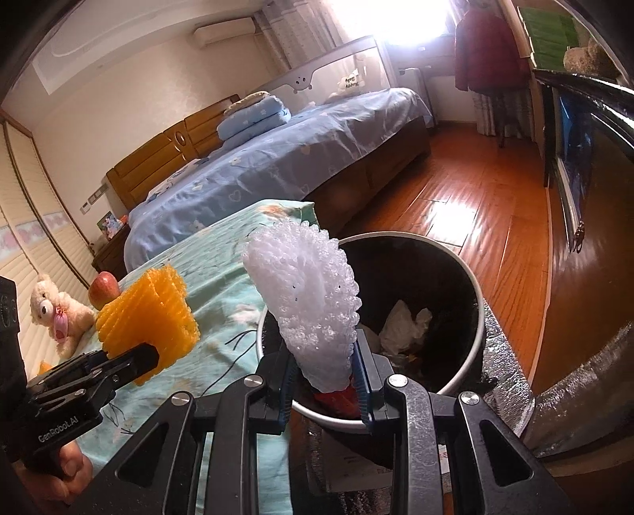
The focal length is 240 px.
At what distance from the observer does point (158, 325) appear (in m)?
0.13

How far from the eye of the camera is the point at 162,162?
1.94m

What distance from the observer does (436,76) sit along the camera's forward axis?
1527mm

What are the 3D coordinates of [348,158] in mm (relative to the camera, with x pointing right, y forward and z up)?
(107, 912, 461)

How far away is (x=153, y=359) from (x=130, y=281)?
1.541 ft

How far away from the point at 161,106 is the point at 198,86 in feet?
1.67

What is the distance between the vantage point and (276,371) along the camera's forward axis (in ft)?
0.27

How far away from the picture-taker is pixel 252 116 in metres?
1.44

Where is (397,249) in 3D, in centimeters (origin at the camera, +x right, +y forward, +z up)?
(8.3, 26.1, 2.5)

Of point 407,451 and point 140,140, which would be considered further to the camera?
point 140,140

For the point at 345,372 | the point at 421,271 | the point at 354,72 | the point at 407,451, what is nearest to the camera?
the point at 407,451

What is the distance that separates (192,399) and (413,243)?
0.782 feet

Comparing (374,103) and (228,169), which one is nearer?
(228,169)

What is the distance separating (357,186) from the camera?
102.8 centimetres

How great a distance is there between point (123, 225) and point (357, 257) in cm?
244.2

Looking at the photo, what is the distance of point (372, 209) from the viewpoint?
1177 millimetres

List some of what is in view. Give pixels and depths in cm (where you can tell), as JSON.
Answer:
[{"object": "apple", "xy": [104, 289]}, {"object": "teddy bear", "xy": [56, 309]}, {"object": "round bin", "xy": [474, 301], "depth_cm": 16.7}, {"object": "white foam fruit net", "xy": [309, 297]}]

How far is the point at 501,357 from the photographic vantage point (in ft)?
1.02
